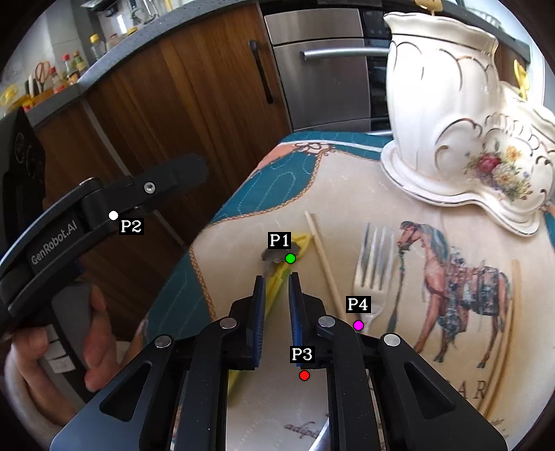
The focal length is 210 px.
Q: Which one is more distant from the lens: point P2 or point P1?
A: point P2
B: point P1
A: B
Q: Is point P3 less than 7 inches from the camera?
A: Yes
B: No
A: A
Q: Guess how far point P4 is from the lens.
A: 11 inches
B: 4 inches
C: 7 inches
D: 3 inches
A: B
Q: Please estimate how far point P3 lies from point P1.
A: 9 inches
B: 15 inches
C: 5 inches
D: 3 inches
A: D
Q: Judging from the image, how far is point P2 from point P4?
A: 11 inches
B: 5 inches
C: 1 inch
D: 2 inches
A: B
